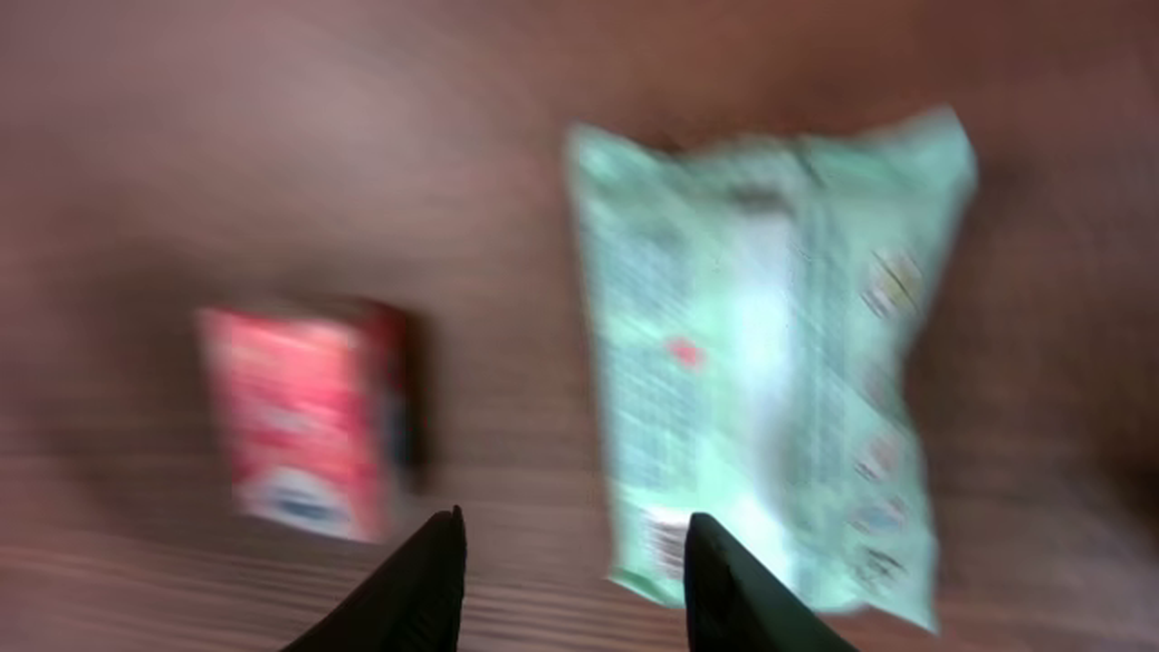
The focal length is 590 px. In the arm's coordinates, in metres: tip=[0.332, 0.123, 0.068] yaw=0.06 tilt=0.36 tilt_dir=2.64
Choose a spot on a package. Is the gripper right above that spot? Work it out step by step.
Package: pixel (303, 363)
Where the gripper would land: (649, 400)
Offset right in the image ~ -0.105 m
Offset up in the image ~ 0.002 m
Image right, in the arm's axes = (cos(yaw), sin(yaw)) = (cos(0.06), sin(0.06)) = (0.998, 0.060)
Image up, in the arm's axes = (-sin(yaw), cos(yaw)) = (-0.060, 0.998)
Move = offset right * image right + offset up * image up = -0.105 * (0.998, 0.060) + 0.002 * (-0.060, 0.998) = (-0.105, -0.004) m
New position = tip + move = (0.332, 0.123) + (-0.105, -0.004) = (0.227, 0.119) m
Distance to move = sqrt((-0.105)**2 + (-0.004)**2) = 0.105 m
Lined up (within 0.02 m)? 0.105 >= 0.02, so no
